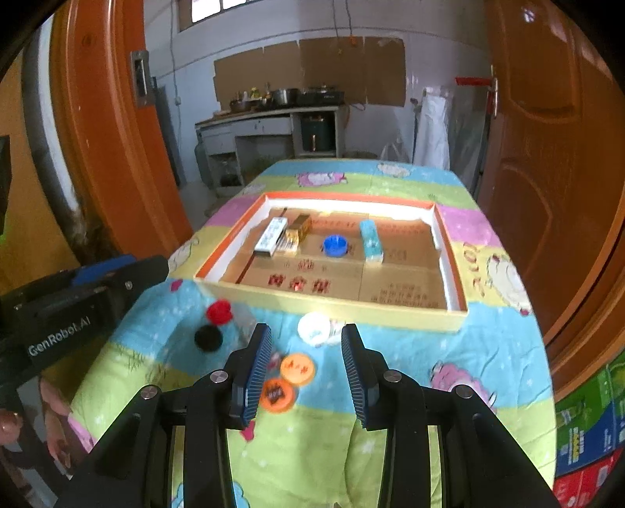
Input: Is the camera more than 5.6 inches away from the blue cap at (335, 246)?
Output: yes
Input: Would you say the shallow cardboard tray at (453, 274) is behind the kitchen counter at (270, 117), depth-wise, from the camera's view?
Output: no
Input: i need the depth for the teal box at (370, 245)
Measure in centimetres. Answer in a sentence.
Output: The teal box at (370, 245) lies at roughly 30.0 centimetres from the camera.
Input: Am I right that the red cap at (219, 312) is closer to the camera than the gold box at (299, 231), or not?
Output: yes
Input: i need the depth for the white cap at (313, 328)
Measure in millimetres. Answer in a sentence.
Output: The white cap at (313, 328) is at a depth of 228 millimetres.
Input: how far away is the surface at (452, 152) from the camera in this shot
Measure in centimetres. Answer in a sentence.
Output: The distance from the camera to the surface at (452, 152) is 130.5 centimetres.
